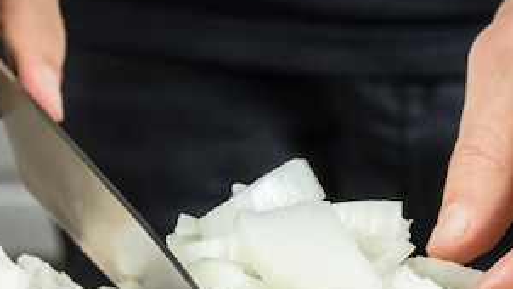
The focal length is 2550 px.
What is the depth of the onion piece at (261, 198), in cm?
75.4
